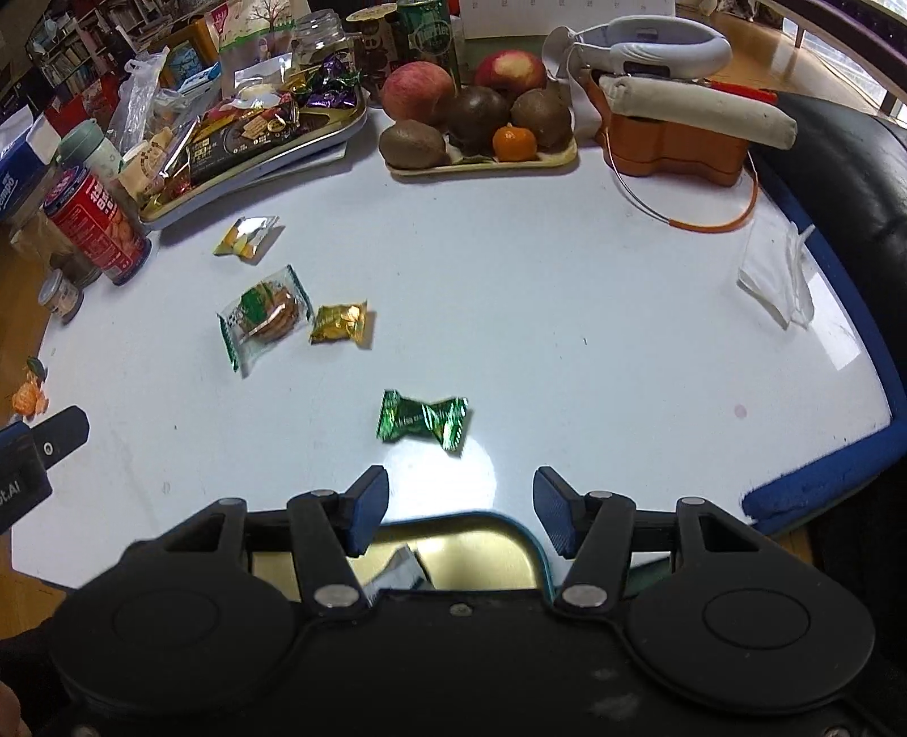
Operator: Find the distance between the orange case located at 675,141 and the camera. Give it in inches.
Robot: about 12.3 inches
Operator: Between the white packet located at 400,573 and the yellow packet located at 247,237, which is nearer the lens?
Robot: the white packet
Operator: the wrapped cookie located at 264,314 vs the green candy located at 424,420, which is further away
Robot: the wrapped cookie
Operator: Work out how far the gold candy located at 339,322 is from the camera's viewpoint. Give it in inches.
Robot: about 11.7 inches
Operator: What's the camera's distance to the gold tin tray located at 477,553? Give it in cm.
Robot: about 22.7 centimeters
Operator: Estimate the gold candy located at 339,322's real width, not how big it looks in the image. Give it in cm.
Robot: about 2.7 centimeters
